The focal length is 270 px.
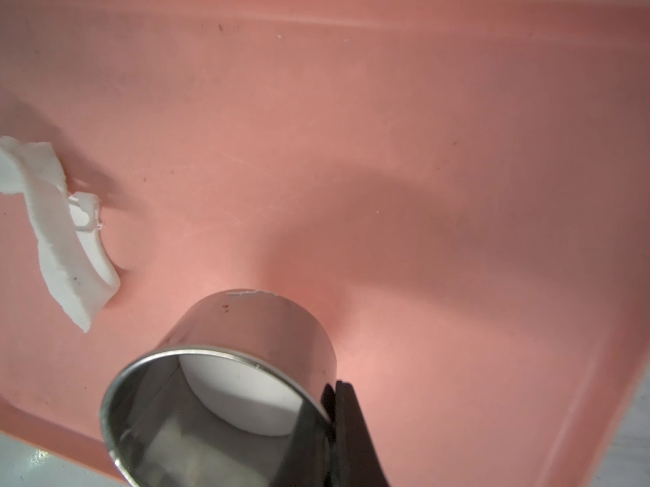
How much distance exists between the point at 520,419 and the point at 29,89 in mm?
293

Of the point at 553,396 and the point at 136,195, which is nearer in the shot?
the point at 553,396

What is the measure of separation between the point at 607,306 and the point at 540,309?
25 millimetres

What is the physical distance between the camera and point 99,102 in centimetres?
14.1

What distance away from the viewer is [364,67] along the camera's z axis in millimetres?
113

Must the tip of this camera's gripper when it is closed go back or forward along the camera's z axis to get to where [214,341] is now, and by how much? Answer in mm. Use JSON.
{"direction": "back", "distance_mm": 19}

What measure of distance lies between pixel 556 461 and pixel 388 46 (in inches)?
7.57

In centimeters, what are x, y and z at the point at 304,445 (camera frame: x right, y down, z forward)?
(-0.5, 4.6, 6.7)

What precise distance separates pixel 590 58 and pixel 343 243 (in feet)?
0.366

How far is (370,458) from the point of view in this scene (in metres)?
0.063

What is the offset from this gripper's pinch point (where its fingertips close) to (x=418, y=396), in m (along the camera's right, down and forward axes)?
(0.044, 0.021, 0.042)

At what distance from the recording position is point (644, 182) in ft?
0.325

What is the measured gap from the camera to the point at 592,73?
9.7cm

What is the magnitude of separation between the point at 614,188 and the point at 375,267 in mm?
96

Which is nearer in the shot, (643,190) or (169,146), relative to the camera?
(643,190)

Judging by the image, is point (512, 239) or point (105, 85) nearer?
point (512, 239)

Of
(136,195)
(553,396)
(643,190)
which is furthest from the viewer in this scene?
(136,195)

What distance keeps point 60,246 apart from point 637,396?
0.917 ft

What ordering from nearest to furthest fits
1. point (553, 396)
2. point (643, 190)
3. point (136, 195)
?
point (643, 190)
point (553, 396)
point (136, 195)

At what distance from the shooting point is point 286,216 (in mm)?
131

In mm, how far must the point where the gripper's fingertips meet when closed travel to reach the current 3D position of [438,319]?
62

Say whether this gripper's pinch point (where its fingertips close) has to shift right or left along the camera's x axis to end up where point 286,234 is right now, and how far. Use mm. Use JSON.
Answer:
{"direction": "left", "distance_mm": 22}

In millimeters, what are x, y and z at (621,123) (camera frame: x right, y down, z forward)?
(109, -41, 97)

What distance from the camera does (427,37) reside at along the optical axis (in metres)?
0.106

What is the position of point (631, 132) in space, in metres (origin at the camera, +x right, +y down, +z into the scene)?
(0.112, -0.038, 0.097)

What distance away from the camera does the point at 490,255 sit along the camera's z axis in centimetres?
11.6

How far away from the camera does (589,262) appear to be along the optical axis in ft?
0.355
